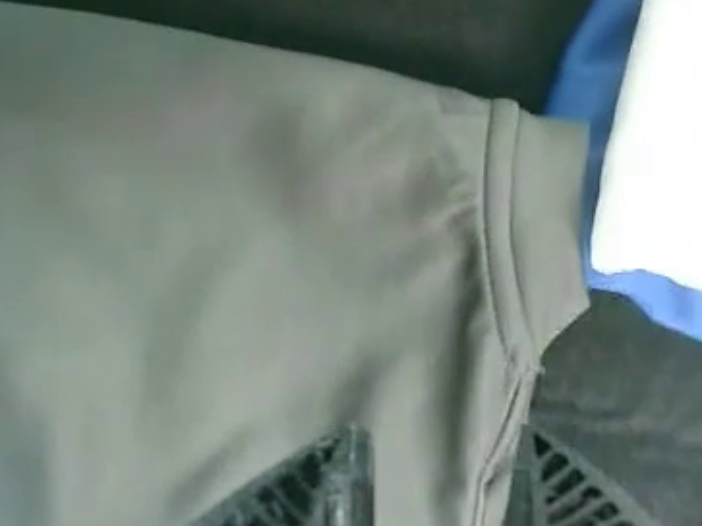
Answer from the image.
From the lens, the spot at pixel (579,490) is about 11.1 centimetres away.
From the lens, the spot at pixel (434,229) is about 25.3 centimetres away.
From the lens, the spot at pixel (463,428) is about 25.2 centimetres away.
